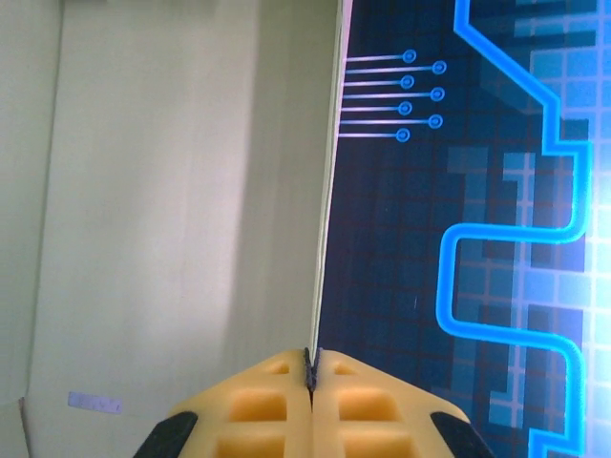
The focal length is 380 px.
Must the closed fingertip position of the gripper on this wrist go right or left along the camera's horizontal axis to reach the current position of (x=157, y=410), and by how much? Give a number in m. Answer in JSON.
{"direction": "left", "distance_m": 0.057}

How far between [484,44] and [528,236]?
0.25 meters

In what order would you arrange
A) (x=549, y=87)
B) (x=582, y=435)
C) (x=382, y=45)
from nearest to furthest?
(x=582, y=435), (x=549, y=87), (x=382, y=45)

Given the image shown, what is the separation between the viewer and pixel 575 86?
1.413 ft

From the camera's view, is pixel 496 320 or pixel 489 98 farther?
pixel 489 98

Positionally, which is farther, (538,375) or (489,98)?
(489,98)

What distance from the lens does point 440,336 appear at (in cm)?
43.5

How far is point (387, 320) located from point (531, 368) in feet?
0.53

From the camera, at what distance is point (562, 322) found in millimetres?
401

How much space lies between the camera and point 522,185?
17.02 inches

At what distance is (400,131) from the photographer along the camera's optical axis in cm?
48.3

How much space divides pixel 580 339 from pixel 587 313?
28 millimetres

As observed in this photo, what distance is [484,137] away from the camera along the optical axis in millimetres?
452

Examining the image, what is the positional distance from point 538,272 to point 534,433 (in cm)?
17.2

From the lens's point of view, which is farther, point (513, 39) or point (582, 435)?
point (513, 39)

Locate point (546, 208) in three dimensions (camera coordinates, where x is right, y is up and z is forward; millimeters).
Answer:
(273, 28, 422)

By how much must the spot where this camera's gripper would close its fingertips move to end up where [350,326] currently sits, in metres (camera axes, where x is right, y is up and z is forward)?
(0.053, -0.083, 0.373)

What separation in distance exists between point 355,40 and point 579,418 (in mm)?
528

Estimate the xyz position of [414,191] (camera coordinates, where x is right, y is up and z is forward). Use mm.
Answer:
(135, 52, 467)

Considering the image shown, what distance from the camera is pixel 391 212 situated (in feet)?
1.55

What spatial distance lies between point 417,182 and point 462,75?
0.488ft

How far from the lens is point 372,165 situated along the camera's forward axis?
1.597ft

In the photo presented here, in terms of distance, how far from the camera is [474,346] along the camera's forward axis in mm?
424

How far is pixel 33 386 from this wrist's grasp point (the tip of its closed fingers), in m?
0.13

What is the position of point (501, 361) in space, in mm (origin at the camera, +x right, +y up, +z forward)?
(217, -143, 413)

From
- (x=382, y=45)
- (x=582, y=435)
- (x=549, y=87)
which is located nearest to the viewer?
(x=582, y=435)

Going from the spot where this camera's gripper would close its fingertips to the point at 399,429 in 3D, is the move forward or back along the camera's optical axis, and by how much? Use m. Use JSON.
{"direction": "back", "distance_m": 0.036}
